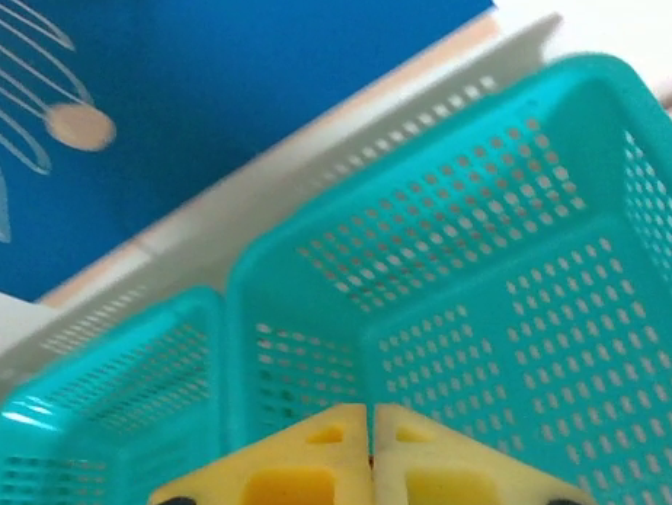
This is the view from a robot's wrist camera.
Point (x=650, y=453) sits 0.279 m from the camera.
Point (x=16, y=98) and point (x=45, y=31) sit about 0.050 m from each other.
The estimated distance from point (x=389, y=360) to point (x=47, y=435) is 0.303 m.
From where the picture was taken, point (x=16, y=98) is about 0.313 m away.
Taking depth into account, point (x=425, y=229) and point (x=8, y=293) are 0.334 m apart.
